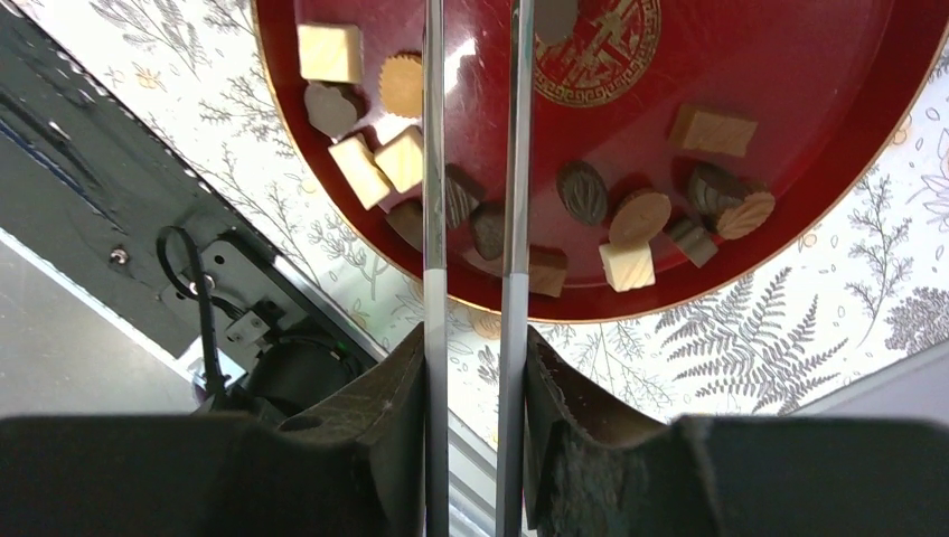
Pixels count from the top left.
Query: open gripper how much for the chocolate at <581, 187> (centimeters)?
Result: roughly 2 cm
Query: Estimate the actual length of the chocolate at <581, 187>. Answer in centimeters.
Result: roughly 4 cm
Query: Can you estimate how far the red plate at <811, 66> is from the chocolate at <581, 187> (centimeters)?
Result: roughly 13 cm
